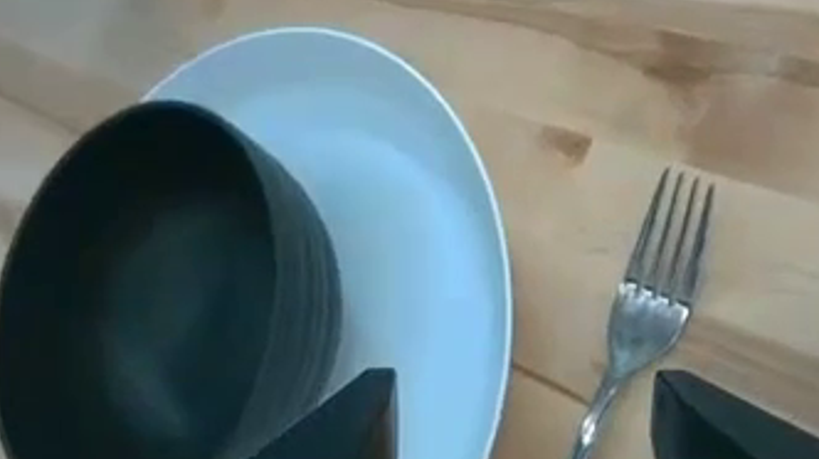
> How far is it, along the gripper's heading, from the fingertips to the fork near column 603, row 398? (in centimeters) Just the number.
14.3
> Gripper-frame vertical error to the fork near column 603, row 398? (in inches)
down by 3.2
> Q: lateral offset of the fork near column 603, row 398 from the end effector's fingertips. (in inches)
right by 1.3
